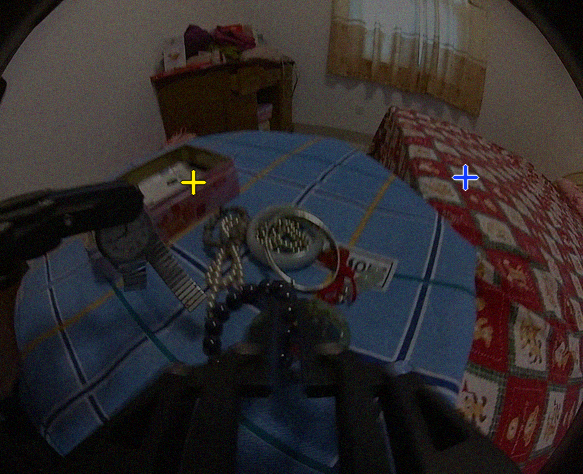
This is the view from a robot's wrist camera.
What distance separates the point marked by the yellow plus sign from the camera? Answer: Depth: 8.4 in.
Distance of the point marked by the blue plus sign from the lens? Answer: Maybe 13.4 in.
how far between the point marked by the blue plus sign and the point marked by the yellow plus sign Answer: That's roughly 19.7 in.
